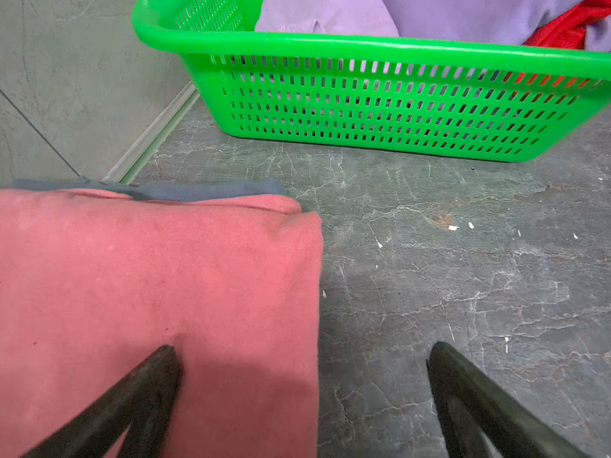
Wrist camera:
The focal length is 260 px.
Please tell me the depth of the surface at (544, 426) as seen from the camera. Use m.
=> roughly 0.055 m
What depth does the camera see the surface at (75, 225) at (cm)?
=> roughly 12.0 cm
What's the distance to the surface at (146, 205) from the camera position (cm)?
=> roughly 12.8 cm
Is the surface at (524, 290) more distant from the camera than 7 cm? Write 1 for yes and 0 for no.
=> 1
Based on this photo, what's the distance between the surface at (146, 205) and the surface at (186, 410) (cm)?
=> roughly 8.8 cm
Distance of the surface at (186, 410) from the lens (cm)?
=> roughly 9.2 cm
